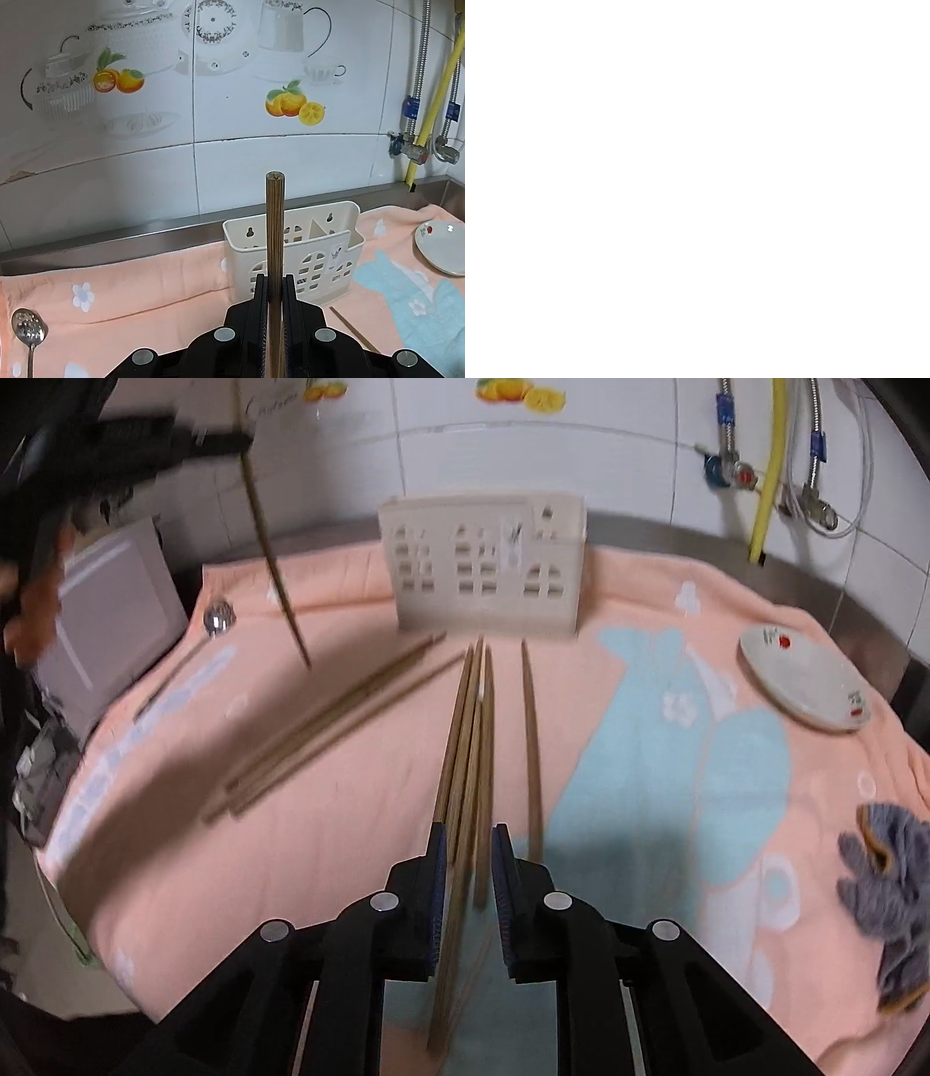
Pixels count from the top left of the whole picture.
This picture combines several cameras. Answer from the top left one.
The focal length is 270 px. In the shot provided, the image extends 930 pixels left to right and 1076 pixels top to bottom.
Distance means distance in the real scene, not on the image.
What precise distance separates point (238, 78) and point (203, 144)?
9.8cm

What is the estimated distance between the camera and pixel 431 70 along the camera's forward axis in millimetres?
391

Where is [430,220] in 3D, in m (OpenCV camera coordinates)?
(0.456, 0.065, 0.488)

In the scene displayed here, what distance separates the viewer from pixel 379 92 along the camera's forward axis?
389mm

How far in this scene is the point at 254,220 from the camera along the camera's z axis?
0.33 metres

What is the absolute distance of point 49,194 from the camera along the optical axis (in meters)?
0.31

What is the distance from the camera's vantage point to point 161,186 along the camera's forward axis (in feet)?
1.18

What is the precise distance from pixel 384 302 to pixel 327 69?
0.38 m

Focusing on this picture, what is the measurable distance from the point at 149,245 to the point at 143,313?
0.353 ft

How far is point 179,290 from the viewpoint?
0.36 m

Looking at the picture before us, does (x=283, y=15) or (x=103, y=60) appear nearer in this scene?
(x=103, y=60)

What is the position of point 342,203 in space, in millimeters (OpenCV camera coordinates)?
(159, 19, 359)

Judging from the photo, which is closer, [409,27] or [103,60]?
[103,60]

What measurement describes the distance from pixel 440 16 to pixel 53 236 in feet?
2.70

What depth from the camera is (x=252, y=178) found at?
0.40m

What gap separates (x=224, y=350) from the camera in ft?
0.21

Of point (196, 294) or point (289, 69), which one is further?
point (196, 294)
